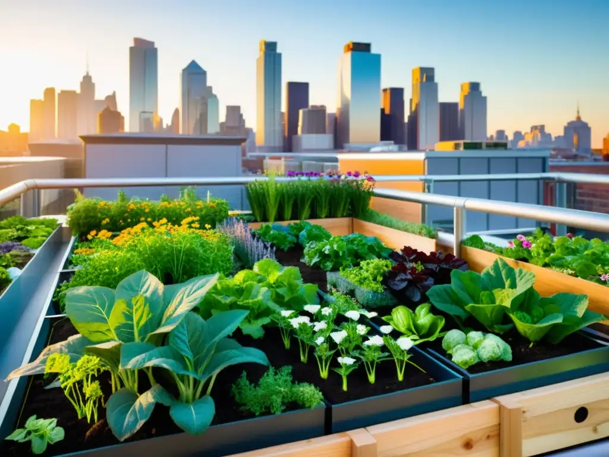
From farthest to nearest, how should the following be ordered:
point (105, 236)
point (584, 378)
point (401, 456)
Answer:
point (105, 236) → point (584, 378) → point (401, 456)

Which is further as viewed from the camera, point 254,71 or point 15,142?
point 254,71

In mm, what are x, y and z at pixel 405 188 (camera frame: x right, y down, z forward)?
(2068, -823, 11109)

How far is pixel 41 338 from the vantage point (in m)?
1.75

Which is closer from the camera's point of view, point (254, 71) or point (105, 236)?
point (105, 236)

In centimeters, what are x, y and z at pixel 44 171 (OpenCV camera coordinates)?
(-573, -125, 1196)

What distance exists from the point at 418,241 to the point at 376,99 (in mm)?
74757

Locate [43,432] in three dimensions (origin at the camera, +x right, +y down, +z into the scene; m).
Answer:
(-0.57, 0.44, 1.18)

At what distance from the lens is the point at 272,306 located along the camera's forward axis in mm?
1811

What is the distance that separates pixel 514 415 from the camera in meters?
1.34

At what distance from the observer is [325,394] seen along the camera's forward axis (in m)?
1.38

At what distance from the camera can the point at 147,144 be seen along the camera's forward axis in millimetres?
22953

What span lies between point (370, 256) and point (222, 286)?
959 millimetres

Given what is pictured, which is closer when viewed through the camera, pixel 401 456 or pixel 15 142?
pixel 401 456

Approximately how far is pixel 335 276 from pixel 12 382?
1.32 meters

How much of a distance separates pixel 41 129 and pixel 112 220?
206ft

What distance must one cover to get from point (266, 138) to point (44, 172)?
59341mm

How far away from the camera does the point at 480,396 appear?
143 cm

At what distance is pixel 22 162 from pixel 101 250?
25.0 feet

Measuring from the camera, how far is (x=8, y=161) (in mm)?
9453

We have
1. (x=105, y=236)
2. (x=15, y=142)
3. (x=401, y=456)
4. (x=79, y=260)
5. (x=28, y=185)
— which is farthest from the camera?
(x=15, y=142)

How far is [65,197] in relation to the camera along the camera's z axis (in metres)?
7.48

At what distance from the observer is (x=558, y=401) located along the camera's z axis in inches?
56.7
